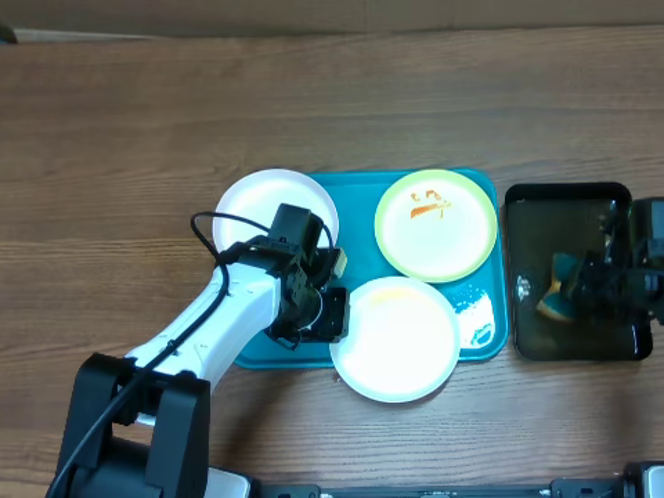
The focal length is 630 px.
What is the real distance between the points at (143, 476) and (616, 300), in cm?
55.2
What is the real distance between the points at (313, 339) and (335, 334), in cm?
3.4
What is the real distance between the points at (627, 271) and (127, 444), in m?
0.569
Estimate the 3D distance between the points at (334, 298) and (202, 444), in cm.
35.0
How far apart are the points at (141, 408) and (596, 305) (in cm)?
54.7
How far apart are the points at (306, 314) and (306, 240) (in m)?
0.090
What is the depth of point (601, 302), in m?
0.785
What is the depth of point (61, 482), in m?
0.443
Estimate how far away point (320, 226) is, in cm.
75.3
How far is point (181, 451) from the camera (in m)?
0.434
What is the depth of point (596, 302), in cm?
78.9
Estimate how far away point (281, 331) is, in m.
0.805
